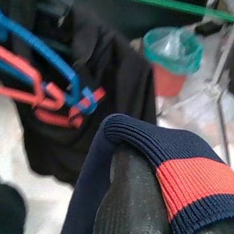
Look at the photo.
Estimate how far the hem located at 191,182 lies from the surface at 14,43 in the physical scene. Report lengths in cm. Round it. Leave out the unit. 39
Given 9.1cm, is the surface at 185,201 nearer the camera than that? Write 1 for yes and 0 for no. 1
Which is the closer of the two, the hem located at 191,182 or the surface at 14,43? hem located at 191,182
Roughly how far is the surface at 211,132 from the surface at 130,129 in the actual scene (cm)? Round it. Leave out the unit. 120
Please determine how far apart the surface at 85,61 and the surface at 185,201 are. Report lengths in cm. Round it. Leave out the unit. 37
